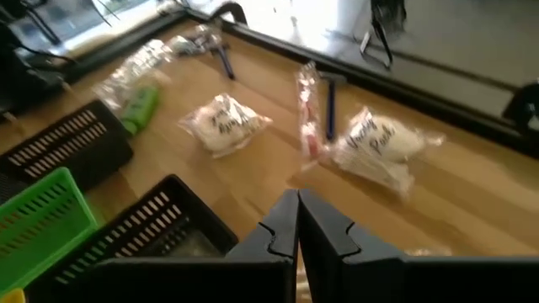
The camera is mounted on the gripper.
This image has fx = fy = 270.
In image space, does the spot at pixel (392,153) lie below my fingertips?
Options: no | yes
no
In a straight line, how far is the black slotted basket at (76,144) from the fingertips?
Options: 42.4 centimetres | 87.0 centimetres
42.4 centimetres
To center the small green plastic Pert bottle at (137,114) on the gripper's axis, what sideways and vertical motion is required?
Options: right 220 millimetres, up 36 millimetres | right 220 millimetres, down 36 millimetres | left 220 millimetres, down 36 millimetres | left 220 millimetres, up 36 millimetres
left 220 millimetres, down 36 millimetres
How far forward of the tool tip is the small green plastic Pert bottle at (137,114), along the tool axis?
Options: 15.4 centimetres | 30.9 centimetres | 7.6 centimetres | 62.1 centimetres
30.9 centimetres
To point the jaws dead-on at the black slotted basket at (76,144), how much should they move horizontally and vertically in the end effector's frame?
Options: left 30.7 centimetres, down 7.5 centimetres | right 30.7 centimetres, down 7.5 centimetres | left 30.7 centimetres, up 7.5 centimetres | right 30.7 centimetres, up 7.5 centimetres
left 30.7 centimetres, down 7.5 centimetres
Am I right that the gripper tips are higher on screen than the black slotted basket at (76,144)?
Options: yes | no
no
